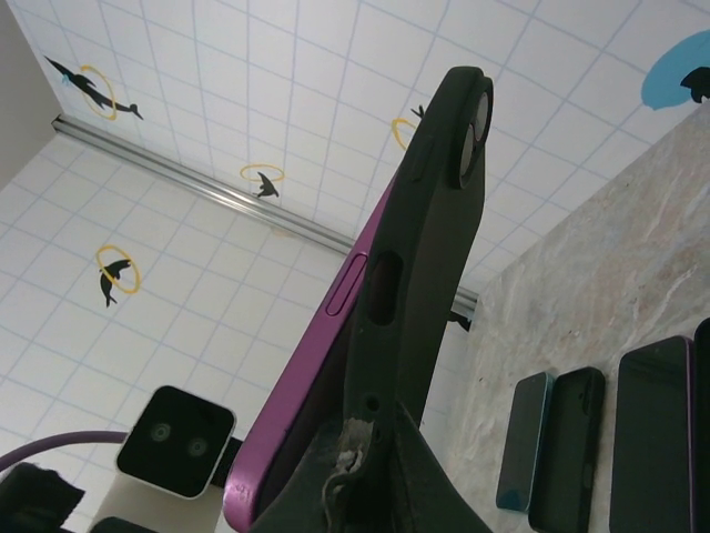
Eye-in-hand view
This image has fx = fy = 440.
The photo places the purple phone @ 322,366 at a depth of 89 mm.
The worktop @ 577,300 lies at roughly 502 mm from the camera.
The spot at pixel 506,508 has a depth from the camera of 447 mm.
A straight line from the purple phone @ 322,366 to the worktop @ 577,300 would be 489 mm long.
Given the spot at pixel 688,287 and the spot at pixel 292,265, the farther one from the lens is the spot at pixel 292,265.
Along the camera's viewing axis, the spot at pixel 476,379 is 698 mm out.
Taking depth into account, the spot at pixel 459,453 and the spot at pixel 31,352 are 723 mm apart.
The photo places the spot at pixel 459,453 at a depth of 639 mm.
